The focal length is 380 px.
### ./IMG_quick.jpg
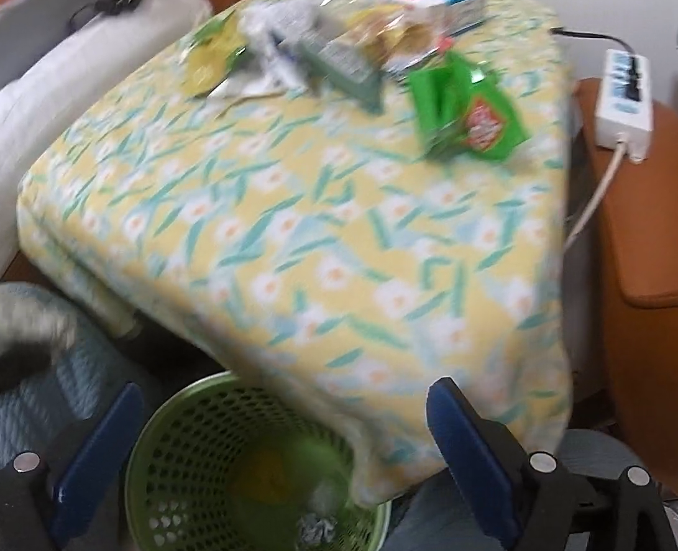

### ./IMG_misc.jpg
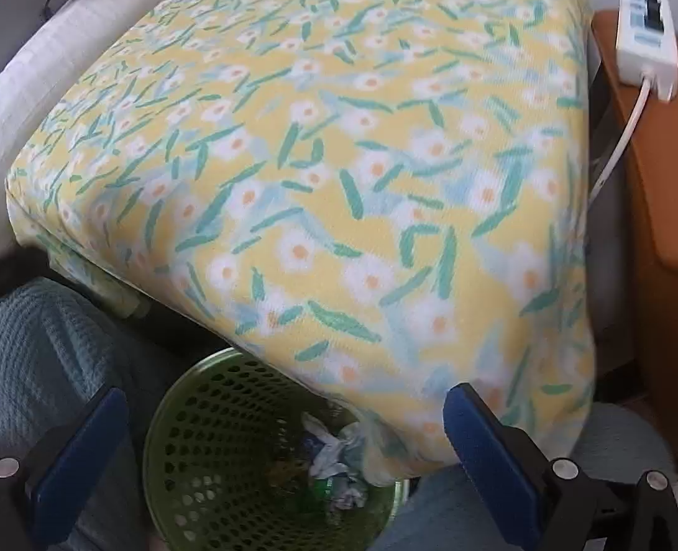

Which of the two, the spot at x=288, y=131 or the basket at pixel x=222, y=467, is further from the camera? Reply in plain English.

My answer is the basket at pixel x=222, y=467.

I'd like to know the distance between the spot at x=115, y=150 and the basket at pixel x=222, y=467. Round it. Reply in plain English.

It's about 43 centimetres.

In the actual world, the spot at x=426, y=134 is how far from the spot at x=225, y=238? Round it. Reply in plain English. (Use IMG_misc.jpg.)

Straight line: 10 centimetres.

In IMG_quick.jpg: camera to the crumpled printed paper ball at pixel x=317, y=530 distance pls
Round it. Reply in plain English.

47 centimetres, roughly.

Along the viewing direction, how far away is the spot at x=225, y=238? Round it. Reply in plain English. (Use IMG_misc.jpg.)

16 centimetres or so.

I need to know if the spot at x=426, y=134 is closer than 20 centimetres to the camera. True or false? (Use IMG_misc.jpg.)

true

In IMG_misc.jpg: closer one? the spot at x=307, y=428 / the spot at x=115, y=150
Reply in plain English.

The spot at x=115, y=150 is nearer.

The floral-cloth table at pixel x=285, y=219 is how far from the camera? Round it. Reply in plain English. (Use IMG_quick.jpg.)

It's about 19 centimetres away.

